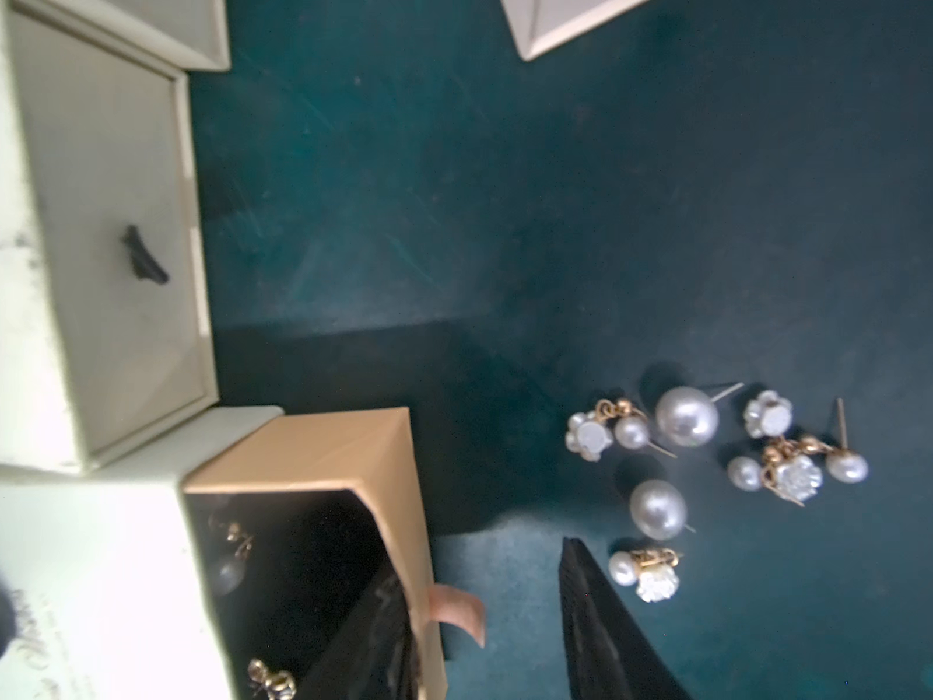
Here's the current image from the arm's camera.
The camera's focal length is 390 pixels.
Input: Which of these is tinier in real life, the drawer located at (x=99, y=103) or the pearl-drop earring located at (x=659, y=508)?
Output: the pearl-drop earring
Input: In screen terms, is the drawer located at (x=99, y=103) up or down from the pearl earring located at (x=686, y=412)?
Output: up
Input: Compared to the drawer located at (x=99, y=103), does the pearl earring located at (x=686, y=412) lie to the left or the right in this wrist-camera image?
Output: right
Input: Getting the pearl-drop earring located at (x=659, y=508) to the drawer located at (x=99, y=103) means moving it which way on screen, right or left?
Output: left
